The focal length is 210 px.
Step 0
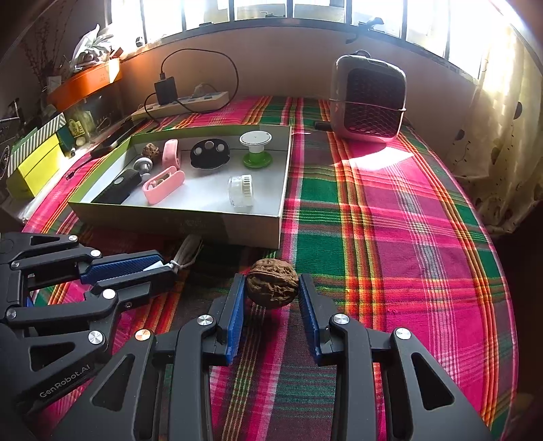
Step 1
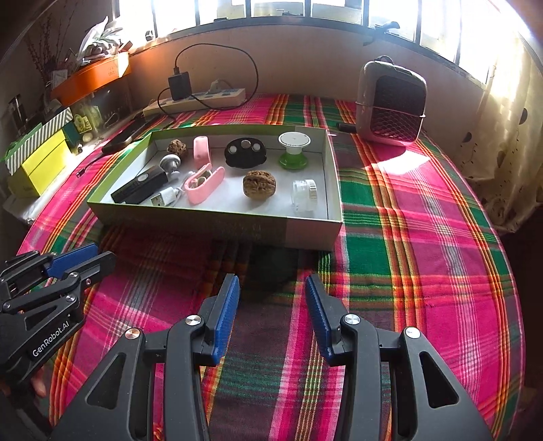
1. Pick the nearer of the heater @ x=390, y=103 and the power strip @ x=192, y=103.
the heater
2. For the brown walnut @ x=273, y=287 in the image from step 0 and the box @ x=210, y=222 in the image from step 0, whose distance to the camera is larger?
the box
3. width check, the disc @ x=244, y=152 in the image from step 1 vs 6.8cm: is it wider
no
